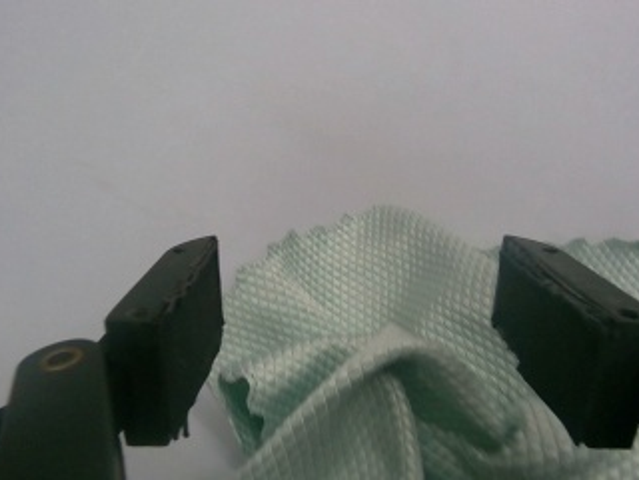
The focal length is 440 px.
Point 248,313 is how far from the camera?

about 16.3 cm

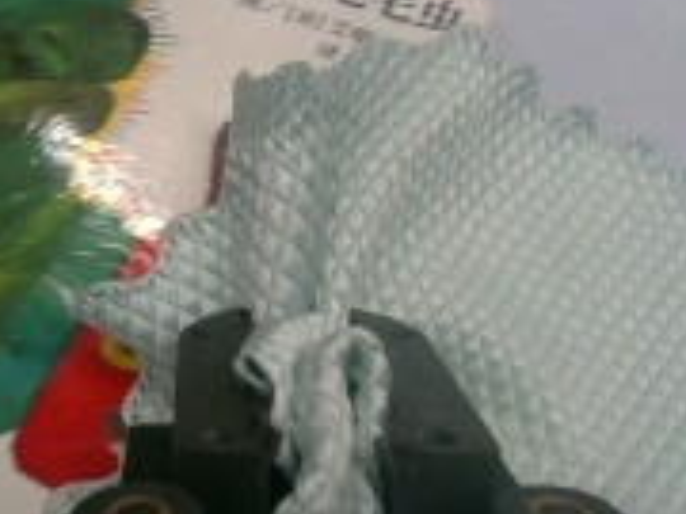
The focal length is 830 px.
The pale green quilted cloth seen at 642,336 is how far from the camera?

about 10.8 cm

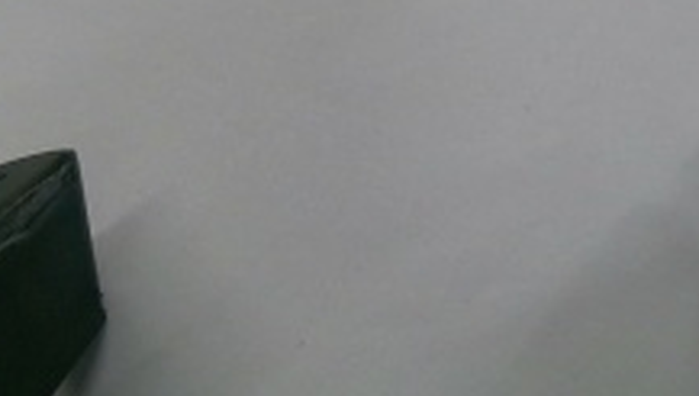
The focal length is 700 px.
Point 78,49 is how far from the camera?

about 11.3 cm

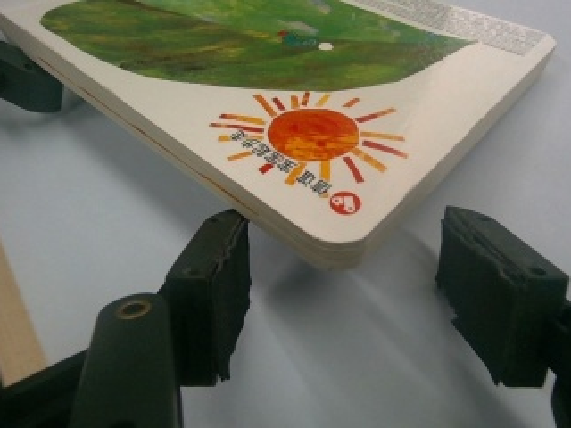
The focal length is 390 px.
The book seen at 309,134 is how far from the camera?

about 9.5 cm

